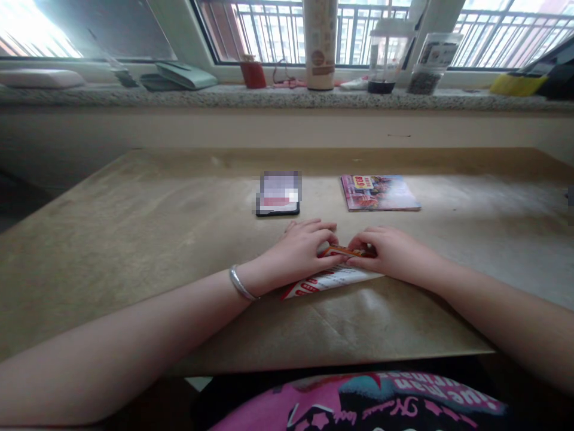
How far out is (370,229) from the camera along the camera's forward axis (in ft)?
0.858

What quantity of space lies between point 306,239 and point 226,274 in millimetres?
101

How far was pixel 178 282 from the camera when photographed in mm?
289

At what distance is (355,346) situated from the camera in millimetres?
191

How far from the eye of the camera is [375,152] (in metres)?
0.512

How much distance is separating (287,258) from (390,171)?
37.7 cm

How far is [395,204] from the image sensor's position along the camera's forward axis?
33.9 centimetres

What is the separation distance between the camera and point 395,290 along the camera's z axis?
0.222m

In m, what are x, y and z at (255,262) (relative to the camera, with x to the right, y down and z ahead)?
(-0.032, 0.070, 0.225)

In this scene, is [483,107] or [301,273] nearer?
[301,273]

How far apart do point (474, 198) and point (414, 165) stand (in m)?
0.177

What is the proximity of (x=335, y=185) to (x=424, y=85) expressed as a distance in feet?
1.146

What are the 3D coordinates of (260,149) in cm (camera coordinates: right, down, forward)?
(-6.8, -25.1, 57.8)

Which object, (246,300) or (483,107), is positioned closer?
(246,300)

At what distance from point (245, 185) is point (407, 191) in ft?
1.122

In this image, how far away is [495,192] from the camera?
32.3 cm

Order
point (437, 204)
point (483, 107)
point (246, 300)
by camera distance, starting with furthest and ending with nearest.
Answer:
point (483, 107) > point (437, 204) > point (246, 300)

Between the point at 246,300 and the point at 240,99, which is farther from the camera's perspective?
the point at 240,99

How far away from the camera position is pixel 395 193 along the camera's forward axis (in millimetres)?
360

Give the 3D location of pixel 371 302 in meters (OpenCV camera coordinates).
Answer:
(0.104, 0.144, 0.218)

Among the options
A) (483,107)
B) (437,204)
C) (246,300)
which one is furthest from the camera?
(483,107)

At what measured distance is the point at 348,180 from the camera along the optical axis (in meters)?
0.412

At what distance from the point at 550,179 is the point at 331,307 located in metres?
0.623
